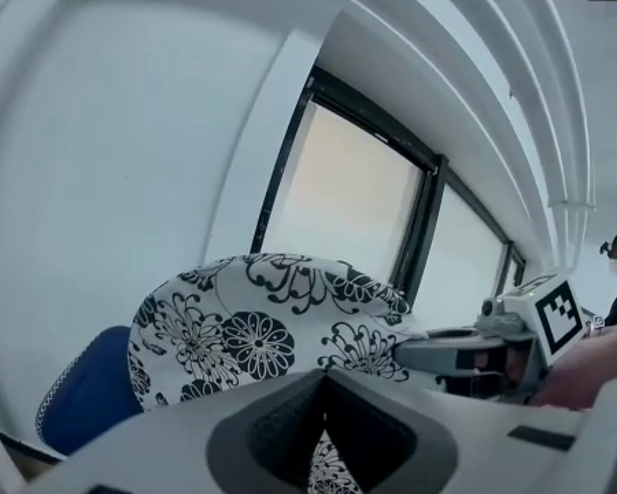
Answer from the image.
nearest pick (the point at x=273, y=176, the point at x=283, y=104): the point at x=283, y=104
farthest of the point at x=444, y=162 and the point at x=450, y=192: the point at x=450, y=192
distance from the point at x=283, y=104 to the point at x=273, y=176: 0.310m
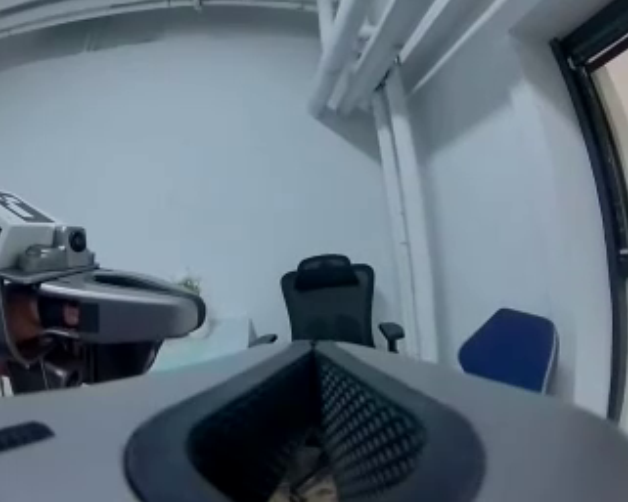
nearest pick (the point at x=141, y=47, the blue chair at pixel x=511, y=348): the blue chair at pixel x=511, y=348
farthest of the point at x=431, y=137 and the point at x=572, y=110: the point at x=431, y=137
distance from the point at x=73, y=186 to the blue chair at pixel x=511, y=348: 2.372m
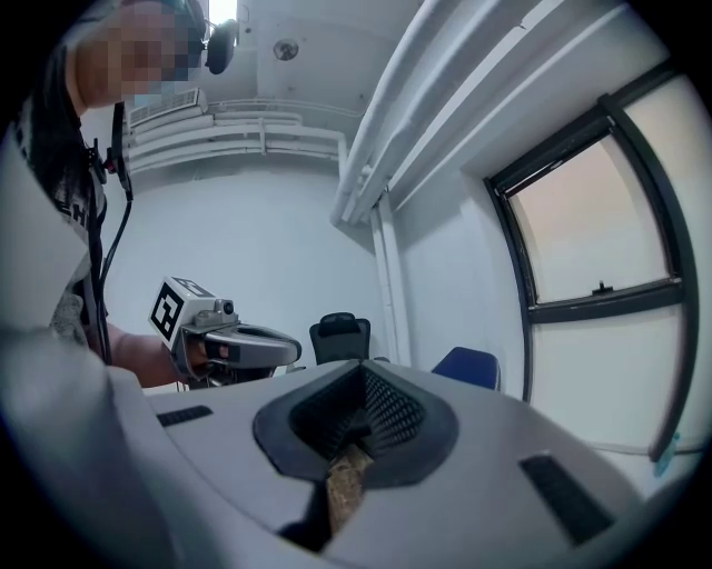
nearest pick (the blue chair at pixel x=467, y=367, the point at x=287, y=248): the blue chair at pixel x=467, y=367
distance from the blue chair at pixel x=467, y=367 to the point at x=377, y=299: 1.141m
